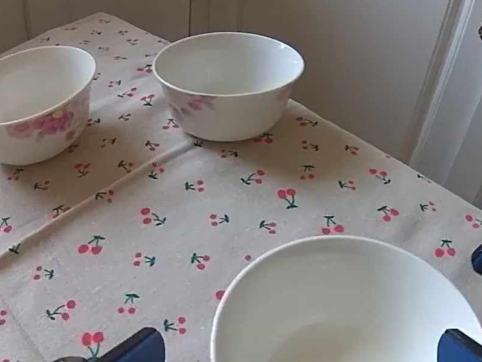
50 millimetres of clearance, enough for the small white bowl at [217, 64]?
no
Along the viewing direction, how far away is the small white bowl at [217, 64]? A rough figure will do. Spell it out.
three hundred forty-five millimetres
